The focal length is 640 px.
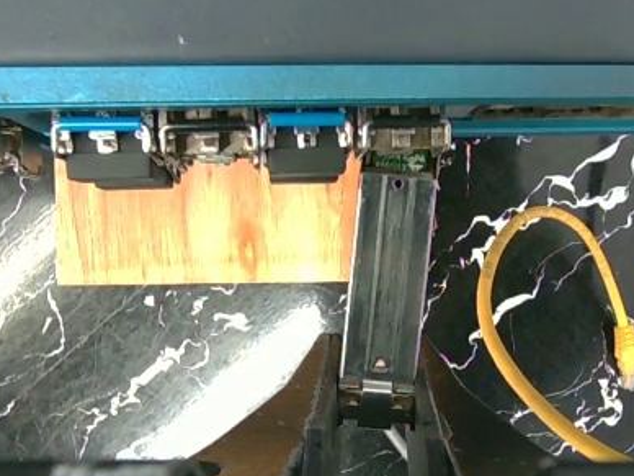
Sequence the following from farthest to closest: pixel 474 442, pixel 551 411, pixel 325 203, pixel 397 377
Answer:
pixel 325 203
pixel 551 411
pixel 397 377
pixel 474 442

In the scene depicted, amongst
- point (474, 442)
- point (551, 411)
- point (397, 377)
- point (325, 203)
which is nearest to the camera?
point (474, 442)

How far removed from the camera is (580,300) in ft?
1.295

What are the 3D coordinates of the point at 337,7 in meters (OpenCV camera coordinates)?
(0.003, -0.031, 0.088)

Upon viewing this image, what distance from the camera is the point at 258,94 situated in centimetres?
8.7

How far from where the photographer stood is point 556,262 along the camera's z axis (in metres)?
0.396

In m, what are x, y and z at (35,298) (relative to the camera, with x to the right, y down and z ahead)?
(-0.173, 0.038, 0.412)

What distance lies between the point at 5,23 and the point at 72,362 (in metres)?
0.359

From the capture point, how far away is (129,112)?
9.4 cm

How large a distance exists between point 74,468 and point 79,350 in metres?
0.402

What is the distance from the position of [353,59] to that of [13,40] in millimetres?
43

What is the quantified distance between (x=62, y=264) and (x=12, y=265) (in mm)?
37

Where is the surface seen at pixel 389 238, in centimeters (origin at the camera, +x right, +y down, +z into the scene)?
(1.3, 0.0, 10.9)

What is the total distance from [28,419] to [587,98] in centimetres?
41.1

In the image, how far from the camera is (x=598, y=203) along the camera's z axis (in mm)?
395

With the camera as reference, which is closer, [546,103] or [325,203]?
[546,103]

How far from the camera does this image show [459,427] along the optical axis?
3.42 inches

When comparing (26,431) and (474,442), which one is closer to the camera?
(474,442)

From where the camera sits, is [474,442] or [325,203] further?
[325,203]

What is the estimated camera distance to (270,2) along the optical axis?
8.7 cm

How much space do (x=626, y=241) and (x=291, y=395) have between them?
0.355 m

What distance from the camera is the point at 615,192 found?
15.54 inches

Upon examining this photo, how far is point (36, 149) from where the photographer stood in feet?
0.380
